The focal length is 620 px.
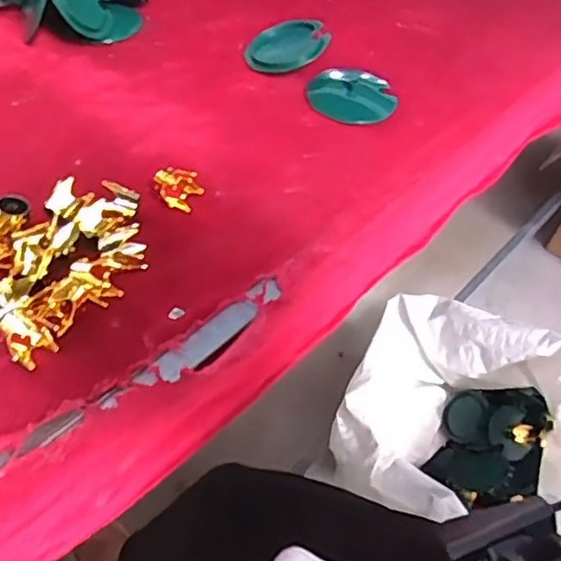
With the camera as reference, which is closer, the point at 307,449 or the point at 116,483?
the point at 116,483

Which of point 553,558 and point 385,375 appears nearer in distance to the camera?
point 553,558

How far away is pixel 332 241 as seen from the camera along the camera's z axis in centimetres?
41.9

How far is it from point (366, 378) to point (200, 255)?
516 mm

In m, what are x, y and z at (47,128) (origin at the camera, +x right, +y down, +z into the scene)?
(-0.184, -0.120, 0.475)

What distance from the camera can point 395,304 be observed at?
3.027 feet

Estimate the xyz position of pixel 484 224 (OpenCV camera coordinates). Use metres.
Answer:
(0.480, -0.133, 1.472)

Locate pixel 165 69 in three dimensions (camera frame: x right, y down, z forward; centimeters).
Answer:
(-10.2, -18.7, 53.7)

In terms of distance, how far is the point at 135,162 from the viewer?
45.8 cm

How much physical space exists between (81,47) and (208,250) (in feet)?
0.88

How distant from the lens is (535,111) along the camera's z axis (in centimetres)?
63.1

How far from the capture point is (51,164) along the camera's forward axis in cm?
44.6

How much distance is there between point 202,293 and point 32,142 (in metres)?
0.20

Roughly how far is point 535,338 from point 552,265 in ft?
2.68

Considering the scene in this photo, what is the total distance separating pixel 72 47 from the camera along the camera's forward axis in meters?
0.54

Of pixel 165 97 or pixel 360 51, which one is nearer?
pixel 165 97

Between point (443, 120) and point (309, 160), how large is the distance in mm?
129

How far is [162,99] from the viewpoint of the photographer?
1.669 feet

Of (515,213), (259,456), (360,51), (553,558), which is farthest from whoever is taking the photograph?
(515,213)

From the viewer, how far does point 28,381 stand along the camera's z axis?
0.34 m

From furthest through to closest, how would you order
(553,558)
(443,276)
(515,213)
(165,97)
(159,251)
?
(515,213) > (443,276) > (165,97) > (159,251) > (553,558)

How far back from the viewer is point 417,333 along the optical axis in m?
0.92

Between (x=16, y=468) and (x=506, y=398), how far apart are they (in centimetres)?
80.2
